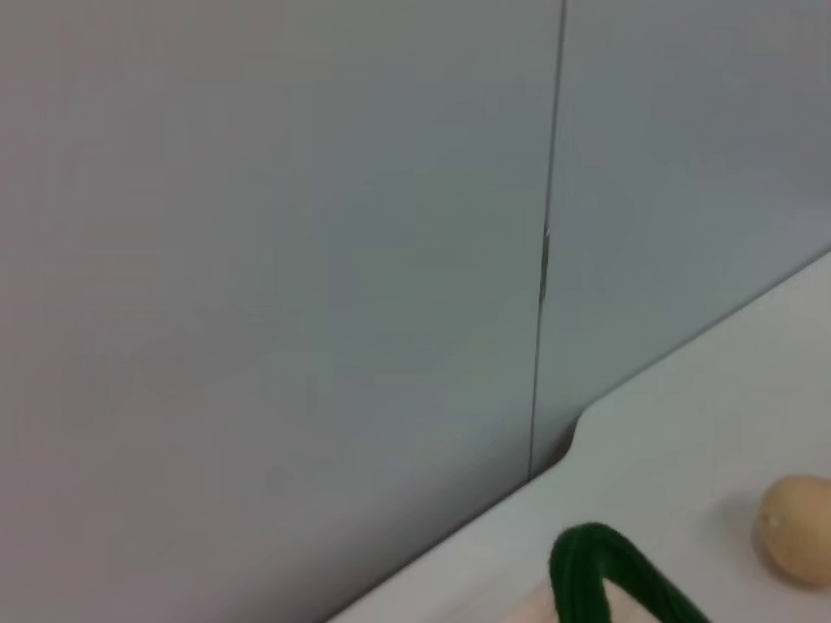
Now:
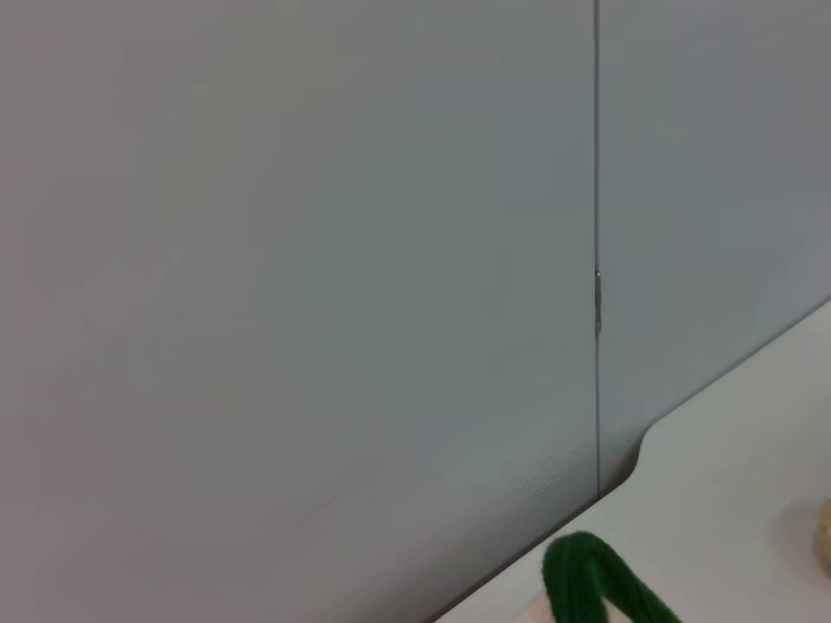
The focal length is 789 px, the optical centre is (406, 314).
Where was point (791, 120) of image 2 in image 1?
[753, 88]
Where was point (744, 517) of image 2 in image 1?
[682, 503]
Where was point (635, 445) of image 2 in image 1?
[570, 427]
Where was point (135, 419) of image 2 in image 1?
out of view
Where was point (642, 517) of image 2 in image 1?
[575, 500]
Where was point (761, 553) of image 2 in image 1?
[699, 542]
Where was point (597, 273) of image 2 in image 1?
[547, 232]
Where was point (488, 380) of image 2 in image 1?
[423, 342]
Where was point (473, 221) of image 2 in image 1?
[418, 155]
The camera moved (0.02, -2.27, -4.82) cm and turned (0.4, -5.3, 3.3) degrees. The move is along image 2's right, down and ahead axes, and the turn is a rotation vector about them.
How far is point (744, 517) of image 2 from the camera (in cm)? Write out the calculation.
In image 1: (682, 503)
Lens distortion: small
Without the rotation = (682, 503) rotated by (-0.4, 5.3, -3.3) degrees = (779, 497)
Shift in x = 779 - 744 = 35 px
Pixels from centre = 779 - 406 = 373 px
Depth = (focal length × move right - pixels from centre × move ahead) / shift = (789 × 0.02 - 373 × (-4.82)) / 35 = (15.78 - (-1797.86)) / 35 = 1813.64 / 35 = 51.8 cm
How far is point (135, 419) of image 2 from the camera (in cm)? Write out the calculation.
In image 1: out of view, so can't triangulate
Depth by eye ≈ 34.1 cm
